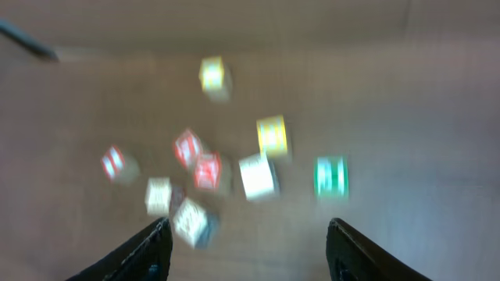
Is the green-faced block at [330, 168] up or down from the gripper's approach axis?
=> In the tool frame, pointing straight at the green-faced block at [330, 168] requires the gripper to move down.
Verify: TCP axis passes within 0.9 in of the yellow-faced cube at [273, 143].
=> No
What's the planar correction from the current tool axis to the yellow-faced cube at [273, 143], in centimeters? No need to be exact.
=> Move the gripper 3 cm right and 4 cm down.
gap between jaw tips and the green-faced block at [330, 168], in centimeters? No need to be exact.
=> Around 16 cm to the green-faced block at [330, 168].
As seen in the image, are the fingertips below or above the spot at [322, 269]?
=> The fingertips appear above the spot at [322, 269] in the image.
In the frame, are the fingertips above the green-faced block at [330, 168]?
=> No.
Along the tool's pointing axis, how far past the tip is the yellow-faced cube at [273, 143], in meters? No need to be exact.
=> About 0.17 m along the axis.
